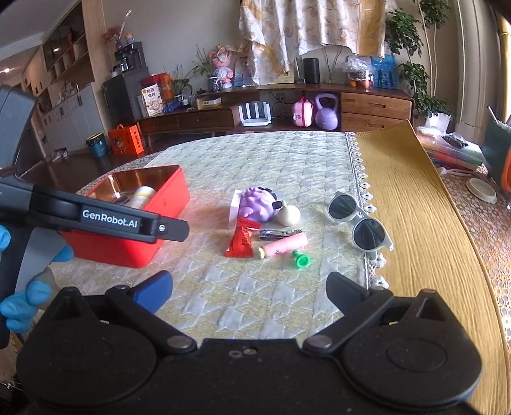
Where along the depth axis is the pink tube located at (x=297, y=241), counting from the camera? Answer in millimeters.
Maybe 281 mm.

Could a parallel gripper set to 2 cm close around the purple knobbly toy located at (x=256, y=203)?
Nope.

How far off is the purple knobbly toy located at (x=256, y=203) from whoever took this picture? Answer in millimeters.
Close to 311 mm.

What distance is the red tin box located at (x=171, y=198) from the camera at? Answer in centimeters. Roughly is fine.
36 cm, roughly.

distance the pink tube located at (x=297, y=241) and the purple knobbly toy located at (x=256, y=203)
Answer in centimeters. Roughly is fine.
That's roughly 7 cm.

